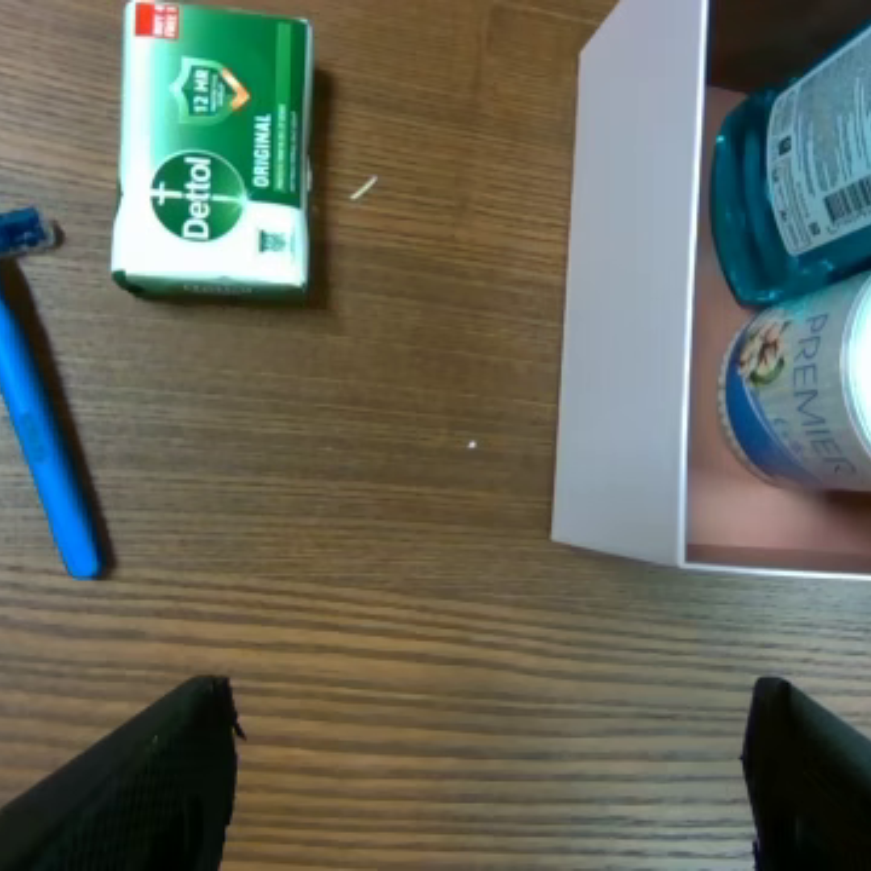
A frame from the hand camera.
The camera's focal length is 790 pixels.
Q: Is the horizontal gap from the round white-lidded jar to the right edge bigger than half the image width?
A: No.
Q: Is it true that the round white-lidded jar is anywhere but the right half of the image?
A: No.
